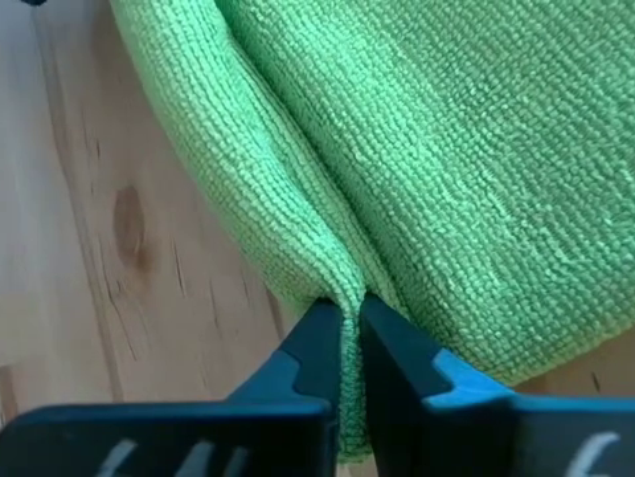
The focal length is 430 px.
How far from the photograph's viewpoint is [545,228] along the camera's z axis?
9.4cm

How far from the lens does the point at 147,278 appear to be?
0.496 feet

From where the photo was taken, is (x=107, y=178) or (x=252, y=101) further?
(x=107, y=178)

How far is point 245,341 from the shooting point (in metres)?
0.132

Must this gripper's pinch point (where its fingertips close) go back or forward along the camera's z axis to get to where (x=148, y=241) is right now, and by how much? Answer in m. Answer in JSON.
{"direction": "forward", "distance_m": 0.041}

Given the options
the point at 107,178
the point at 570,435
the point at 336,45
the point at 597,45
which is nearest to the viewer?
the point at 570,435

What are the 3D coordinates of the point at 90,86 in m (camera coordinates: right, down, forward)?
(-0.088, -0.059, 0.163)

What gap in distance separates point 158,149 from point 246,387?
0.361ft

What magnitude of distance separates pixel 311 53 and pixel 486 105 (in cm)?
4.7

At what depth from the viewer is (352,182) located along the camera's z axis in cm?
10.9

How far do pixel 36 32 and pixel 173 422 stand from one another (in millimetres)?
207

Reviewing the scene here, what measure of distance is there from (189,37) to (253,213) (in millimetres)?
53

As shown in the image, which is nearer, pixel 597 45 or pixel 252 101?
pixel 597 45

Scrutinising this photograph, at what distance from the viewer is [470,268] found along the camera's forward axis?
9.7 cm

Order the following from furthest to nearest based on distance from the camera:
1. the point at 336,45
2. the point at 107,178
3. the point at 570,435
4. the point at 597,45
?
the point at 107,178, the point at 336,45, the point at 597,45, the point at 570,435

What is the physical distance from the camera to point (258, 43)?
0.120 meters

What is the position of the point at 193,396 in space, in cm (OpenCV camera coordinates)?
(-4.2, 5.3, 14.3)

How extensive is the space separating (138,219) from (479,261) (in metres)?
0.116

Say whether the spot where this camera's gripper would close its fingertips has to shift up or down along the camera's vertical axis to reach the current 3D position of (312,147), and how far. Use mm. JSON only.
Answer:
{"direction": "up", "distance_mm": 43}

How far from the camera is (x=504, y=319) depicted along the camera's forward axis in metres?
0.094

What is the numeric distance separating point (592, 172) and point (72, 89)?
180 millimetres

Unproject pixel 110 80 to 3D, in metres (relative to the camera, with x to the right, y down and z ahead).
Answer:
(-0.077, -0.059, 0.157)

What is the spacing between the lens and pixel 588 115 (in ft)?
0.299

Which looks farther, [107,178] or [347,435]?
[107,178]

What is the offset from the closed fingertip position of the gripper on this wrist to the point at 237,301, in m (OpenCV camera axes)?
(-0.034, 0.001, 0.024)

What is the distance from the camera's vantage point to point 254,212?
10.8cm

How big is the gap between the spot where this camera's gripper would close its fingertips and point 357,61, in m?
0.065
